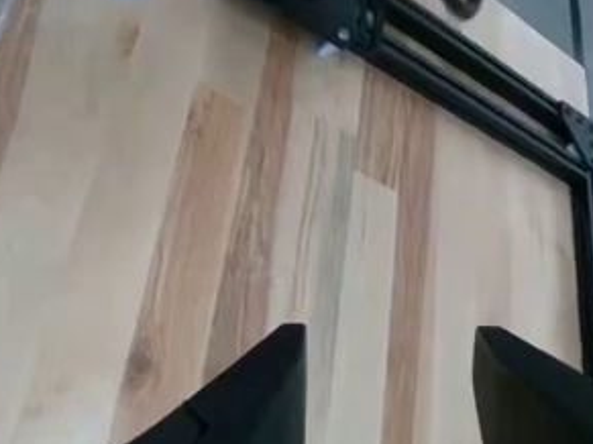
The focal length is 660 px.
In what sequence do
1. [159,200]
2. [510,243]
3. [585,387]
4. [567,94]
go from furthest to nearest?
[567,94] > [510,243] > [159,200] > [585,387]

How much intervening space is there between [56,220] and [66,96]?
2.93 inches

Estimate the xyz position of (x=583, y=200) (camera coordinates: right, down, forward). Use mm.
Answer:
(284, -21, 641)

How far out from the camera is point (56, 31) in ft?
1.27

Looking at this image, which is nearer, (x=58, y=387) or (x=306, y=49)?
(x=58, y=387)

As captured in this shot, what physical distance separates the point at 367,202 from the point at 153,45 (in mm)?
183

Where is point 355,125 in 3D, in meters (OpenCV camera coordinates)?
(0.046, -0.074, 0.506)

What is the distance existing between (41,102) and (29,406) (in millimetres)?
162

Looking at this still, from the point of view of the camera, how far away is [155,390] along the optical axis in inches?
13.79

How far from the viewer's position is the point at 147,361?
0.35m

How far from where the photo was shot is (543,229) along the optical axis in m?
0.60

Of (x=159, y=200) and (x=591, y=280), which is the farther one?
(x=591, y=280)

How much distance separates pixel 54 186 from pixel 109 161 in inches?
1.40

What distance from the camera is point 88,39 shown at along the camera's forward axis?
1.306ft

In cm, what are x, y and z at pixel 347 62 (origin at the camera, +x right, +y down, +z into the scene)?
(4.1, -12.6, 52.4)

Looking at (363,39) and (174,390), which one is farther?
(363,39)

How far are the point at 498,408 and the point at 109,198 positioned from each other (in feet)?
1.03

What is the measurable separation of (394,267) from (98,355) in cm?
22.4

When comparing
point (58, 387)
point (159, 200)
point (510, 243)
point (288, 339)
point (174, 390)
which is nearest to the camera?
point (288, 339)

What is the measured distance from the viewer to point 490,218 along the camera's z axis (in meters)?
0.56

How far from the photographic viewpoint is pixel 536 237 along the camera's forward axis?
59.5 cm

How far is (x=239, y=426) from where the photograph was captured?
70 millimetres

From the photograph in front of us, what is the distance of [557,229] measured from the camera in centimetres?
61.8
